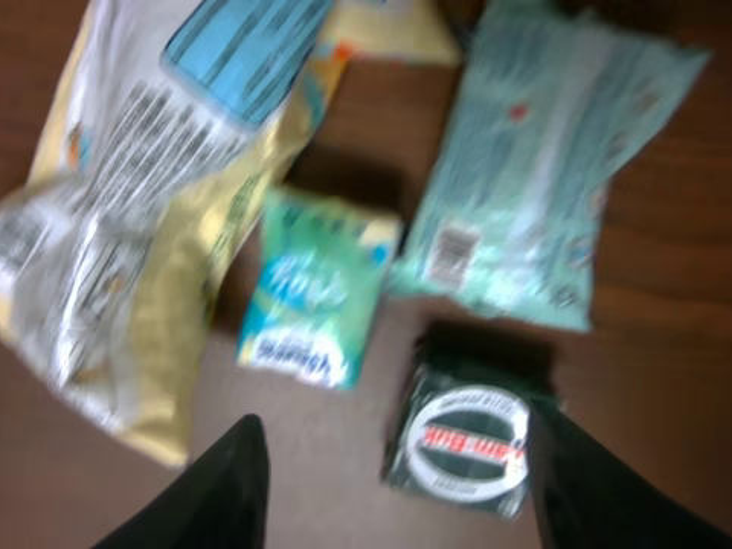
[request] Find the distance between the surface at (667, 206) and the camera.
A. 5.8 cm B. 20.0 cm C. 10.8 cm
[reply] B
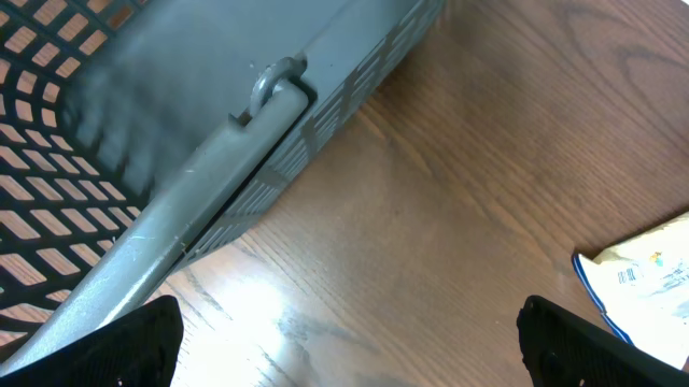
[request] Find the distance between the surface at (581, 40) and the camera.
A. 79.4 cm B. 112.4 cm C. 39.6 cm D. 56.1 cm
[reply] C
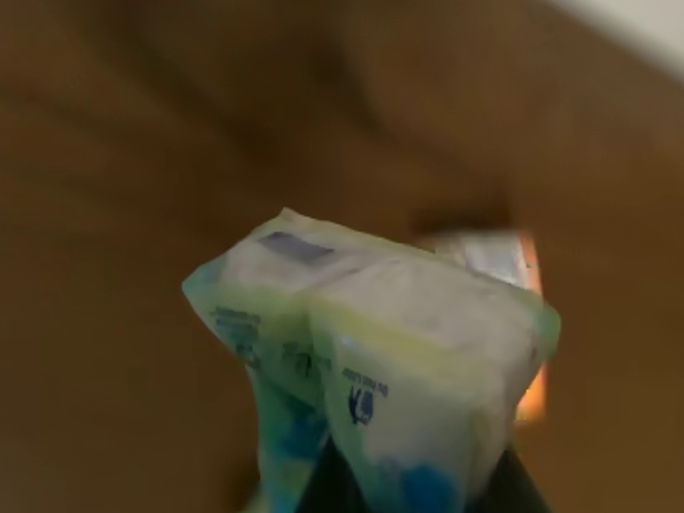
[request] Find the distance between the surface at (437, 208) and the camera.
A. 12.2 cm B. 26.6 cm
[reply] B
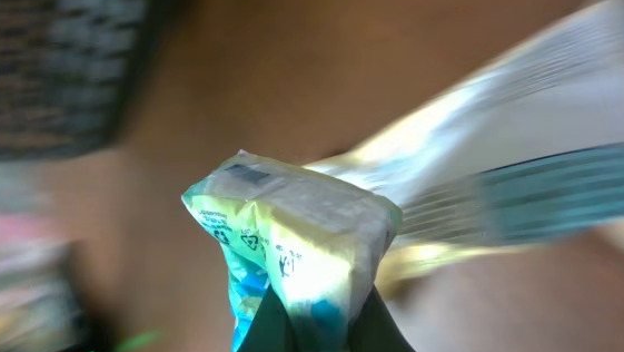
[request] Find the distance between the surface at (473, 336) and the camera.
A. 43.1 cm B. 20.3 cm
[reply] B
